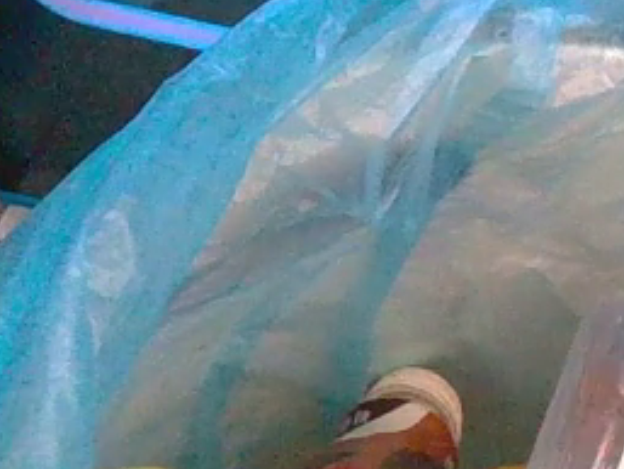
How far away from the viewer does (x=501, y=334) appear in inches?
11.14

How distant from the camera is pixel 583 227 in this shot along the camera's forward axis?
9.52 inches

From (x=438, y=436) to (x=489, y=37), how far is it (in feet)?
0.413

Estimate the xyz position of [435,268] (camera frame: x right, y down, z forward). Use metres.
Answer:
(0.034, 0.009, 0.257)

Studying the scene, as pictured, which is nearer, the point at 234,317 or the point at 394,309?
the point at 234,317

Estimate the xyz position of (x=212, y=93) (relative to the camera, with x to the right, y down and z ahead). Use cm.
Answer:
(-1.6, -2.4, 16.5)

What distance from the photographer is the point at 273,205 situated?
0.629ft

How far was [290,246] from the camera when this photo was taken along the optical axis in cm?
21.6

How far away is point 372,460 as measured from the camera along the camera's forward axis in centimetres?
24.0

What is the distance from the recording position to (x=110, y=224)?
15.1 cm

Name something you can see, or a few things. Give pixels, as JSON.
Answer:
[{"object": "liner", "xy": [210, 229]}]

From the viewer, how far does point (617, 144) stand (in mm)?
213

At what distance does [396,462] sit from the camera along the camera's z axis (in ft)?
0.793

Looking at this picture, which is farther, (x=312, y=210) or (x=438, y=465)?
(x=438, y=465)

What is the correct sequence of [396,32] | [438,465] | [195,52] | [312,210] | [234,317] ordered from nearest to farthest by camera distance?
[396,32] → [312,210] → [234,317] → [438,465] → [195,52]

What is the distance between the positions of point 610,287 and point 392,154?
97mm

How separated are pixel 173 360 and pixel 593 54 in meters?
0.117

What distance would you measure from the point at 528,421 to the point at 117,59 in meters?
0.234
